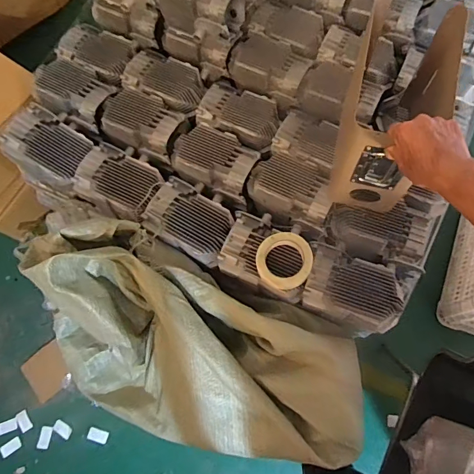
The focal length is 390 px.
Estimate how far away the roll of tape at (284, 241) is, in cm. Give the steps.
Opposite edges: (284, 231), (284, 290)
Actual span: about 12.0 cm
Apparent span = 290 - 231 = 59 px
Distance from the camera = focal length * actual span / apparent span = 390 * 12.0 / 59 = 79.3 cm
